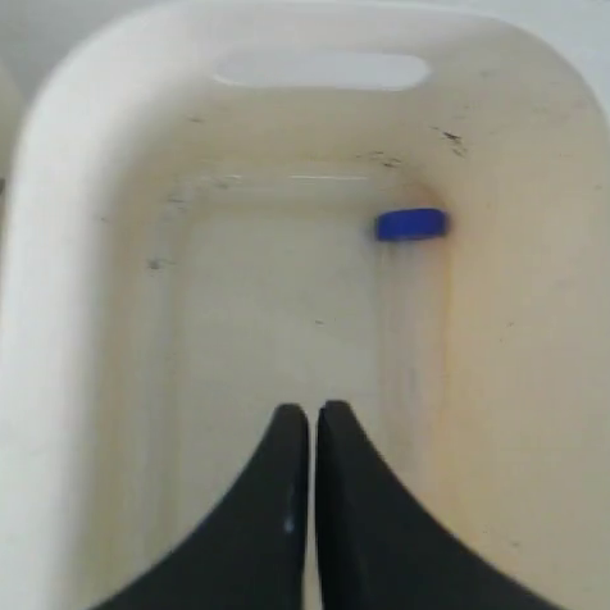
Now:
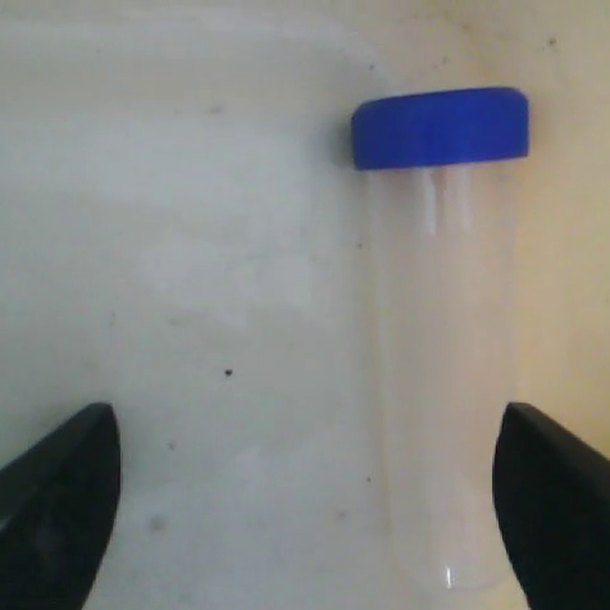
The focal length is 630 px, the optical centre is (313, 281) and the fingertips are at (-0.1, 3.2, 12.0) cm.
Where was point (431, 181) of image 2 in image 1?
[404, 245]
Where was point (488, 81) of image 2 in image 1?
[425, 205]
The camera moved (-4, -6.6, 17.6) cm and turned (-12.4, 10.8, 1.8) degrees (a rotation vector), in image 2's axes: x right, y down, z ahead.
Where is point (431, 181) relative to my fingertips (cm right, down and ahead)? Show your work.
In image 1: (404, 245)
Lens distortion: small
With the camera's turn undone = (404, 245) rotated by (12.4, -10.8, -1.8) degrees = (282, 104)
Shift in x = 282 - 431 = -149 px
Pixels from centre = 282 - 313 = -31 px
Depth = (focal length * move right - pixels from centre * move ahead) / shift = (630 * (-4) - (-31) * 17.6) / (-149) = (-2520 - (-545.6)) / (-149) = -1974.4 / (-149) = 13.3 cm
Right of the camera = (x - centre x) * depth / focal length = (431 - 313) * 13.3 / 630 = 2.5 cm
Down from the camera = (y - centre y) * depth / focal length = (181 - 281) * 13.3 / 630 = -2.1 cm
Offset = (right, down, depth) - fingertips = (2.5, -2.1, 13.3) - (-0.1, 3.2, 12.0) = (2.6, -5.3, 1.3) cm
Is that point where the fingertips would close? no
